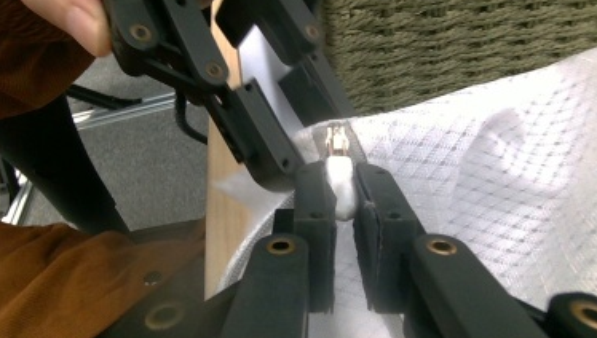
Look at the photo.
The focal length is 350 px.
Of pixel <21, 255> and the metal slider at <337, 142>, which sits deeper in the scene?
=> Pixel <21, 255>
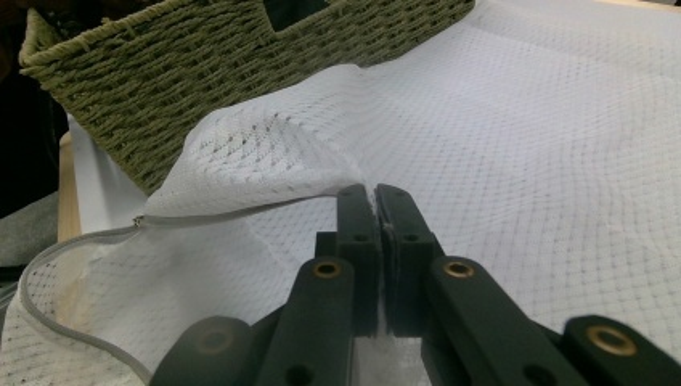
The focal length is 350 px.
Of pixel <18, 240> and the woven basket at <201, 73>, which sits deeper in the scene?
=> Pixel <18, 240>
